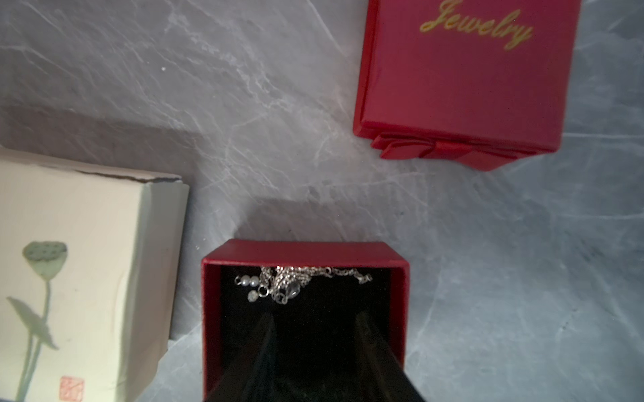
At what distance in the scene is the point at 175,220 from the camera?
10.4cm

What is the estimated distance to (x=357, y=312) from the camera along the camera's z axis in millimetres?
105

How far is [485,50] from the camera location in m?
0.09

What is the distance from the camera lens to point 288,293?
0.10 metres

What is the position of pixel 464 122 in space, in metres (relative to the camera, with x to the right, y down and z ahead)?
(0.062, -0.029, 0.094)

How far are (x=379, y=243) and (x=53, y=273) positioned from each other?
134 millimetres

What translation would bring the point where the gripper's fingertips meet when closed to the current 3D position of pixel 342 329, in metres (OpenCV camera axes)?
(0.012, 0.007, 0.010)

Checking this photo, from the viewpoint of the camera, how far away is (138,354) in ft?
0.30

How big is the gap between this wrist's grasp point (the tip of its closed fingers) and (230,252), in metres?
0.05

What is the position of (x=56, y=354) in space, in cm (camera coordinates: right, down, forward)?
(-9.7, 5.6, 8.5)

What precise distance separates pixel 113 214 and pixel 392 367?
106 millimetres

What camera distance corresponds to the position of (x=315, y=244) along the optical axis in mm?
115

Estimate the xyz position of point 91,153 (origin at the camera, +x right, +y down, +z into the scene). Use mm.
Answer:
(-118, -21, 118)

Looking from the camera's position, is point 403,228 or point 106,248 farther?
point 403,228

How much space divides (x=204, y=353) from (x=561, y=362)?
181 mm

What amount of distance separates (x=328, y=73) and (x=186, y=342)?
0.502ft

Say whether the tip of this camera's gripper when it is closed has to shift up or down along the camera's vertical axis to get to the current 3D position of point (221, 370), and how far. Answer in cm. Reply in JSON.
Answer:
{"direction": "down", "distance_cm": 2.5}

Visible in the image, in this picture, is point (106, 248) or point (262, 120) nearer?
point (106, 248)

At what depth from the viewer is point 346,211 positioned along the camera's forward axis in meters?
0.12

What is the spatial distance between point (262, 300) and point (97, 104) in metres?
0.13

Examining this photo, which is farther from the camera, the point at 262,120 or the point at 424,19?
the point at 262,120

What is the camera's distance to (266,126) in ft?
0.38

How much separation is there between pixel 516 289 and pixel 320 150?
0.409 feet

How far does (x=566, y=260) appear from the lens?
4.65 inches

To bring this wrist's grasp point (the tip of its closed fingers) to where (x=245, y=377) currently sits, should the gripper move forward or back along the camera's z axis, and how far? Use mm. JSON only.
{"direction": "back", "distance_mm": 32}
